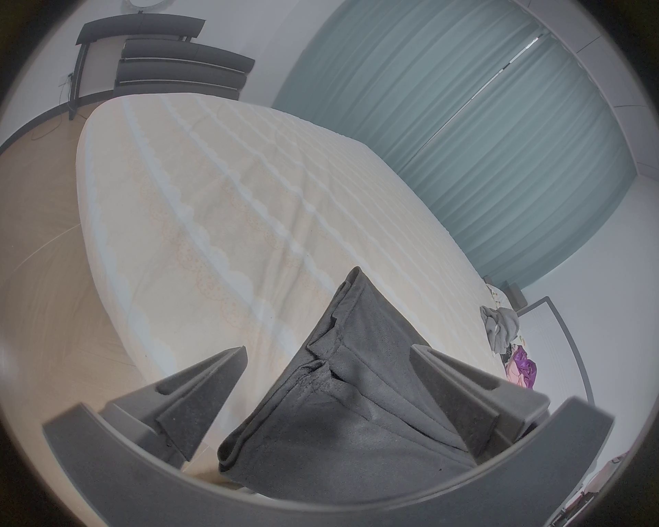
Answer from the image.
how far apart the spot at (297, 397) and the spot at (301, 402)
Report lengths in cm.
0.5 centimeters

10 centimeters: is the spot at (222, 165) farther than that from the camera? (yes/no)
yes

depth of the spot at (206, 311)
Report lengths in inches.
4.2 inches

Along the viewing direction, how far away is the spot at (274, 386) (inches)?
4.2 inches

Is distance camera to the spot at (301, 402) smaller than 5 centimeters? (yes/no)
no

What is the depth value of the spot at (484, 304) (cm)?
69.1 centimeters

